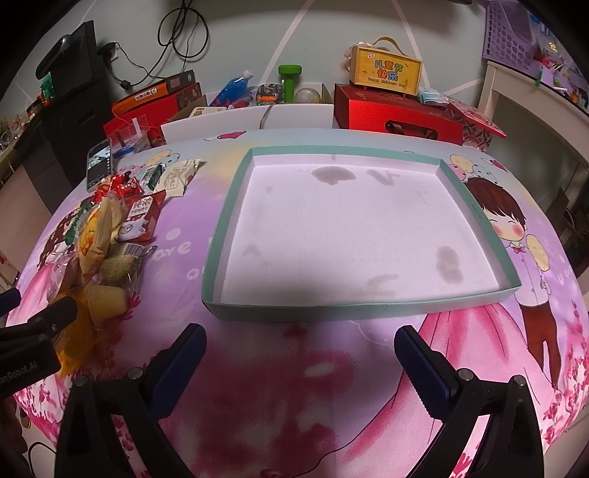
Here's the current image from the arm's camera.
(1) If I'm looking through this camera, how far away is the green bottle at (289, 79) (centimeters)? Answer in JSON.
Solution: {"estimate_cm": 54.2}
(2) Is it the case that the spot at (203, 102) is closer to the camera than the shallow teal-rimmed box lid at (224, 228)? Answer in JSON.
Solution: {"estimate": false}
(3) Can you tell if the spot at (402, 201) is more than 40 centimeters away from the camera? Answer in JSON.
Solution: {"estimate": false}
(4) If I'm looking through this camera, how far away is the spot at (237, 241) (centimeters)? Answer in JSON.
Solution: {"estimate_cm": 22.0}
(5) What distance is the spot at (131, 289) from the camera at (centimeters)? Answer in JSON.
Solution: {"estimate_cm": 18.8}
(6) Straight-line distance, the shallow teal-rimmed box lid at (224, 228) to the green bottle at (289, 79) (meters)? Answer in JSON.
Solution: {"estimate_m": 0.630}
